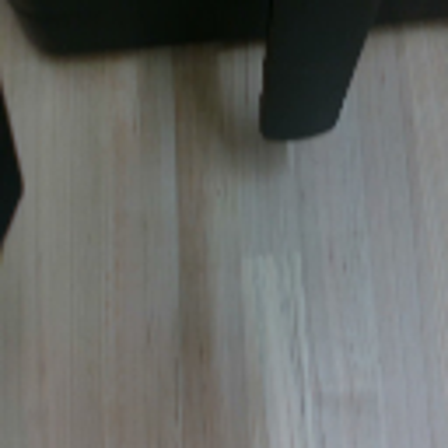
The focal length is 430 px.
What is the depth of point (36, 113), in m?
0.248
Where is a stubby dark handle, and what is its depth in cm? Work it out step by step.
Position in the image: (313, 75)
Edge pixels: (264, 62), (350, 73)
Apparent span = √((350 − 264)² + (73 − 62)²) = 87 px
Actual span ≈ 3.5 cm
Distance = focal length × actual span / apparent span = 430 × 3.5 / 87 = 17.3 cm
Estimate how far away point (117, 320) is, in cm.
22.9
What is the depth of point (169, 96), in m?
0.248
